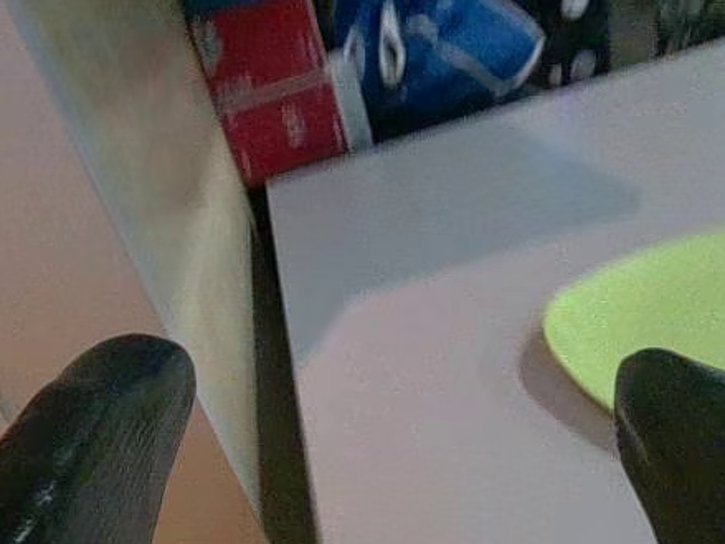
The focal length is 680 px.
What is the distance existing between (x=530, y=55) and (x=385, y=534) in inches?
31.91

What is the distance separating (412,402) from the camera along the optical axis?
0.373 m

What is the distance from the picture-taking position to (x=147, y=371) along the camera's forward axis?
0.283ft

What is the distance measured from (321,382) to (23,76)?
0.767 feet

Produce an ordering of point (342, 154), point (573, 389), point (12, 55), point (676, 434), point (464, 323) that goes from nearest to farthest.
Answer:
point (676, 434) < point (12, 55) < point (573, 389) < point (464, 323) < point (342, 154)

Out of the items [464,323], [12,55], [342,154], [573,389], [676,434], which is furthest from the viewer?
[342,154]

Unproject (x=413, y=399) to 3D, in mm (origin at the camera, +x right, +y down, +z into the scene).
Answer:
(29, 71, 376)

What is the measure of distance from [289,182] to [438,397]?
508mm

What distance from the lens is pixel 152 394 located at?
85 millimetres

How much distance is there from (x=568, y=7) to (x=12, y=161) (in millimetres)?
1036

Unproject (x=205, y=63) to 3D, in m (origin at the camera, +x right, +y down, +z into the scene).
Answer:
(-0.190, -0.252, 0.834)

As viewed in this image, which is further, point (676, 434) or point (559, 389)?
point (559, 389)

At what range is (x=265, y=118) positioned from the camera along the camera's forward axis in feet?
2.835

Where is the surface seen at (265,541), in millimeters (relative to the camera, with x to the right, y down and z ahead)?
(-58, 162, 397)

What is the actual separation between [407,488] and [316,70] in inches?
25.58

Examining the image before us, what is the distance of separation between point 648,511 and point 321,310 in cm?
42.1

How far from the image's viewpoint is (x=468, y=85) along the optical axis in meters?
0.934

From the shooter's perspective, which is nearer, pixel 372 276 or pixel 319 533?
pixel 319 533

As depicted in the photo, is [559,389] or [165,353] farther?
[559,389]

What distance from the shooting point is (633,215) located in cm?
50.3

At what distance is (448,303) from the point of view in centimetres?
45.9

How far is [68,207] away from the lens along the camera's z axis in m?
0.294

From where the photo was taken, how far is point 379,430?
0.360m
